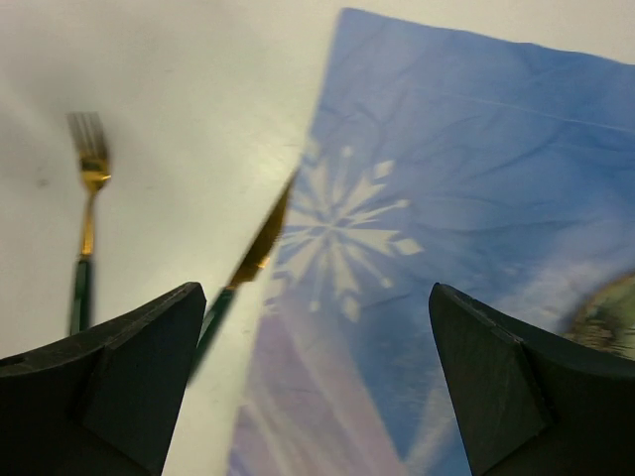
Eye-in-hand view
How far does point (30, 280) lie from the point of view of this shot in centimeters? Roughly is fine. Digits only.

29

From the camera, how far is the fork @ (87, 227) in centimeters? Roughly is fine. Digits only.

29

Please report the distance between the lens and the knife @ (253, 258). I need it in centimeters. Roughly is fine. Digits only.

28

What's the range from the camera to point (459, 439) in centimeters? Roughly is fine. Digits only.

26

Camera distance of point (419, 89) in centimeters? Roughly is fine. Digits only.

28

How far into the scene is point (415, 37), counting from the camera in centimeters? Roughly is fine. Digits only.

29

